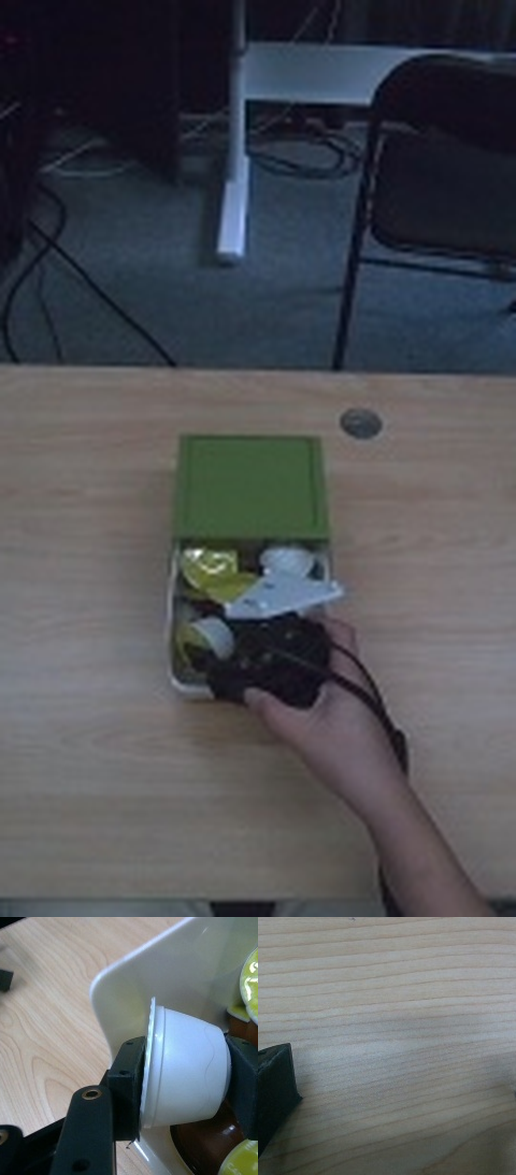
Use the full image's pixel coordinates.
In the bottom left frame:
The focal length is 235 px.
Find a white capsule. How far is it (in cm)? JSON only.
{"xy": [184, 1068], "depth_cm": 7.9}
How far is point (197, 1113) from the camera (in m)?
0.083
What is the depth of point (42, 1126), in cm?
17.1
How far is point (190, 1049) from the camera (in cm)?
8.2
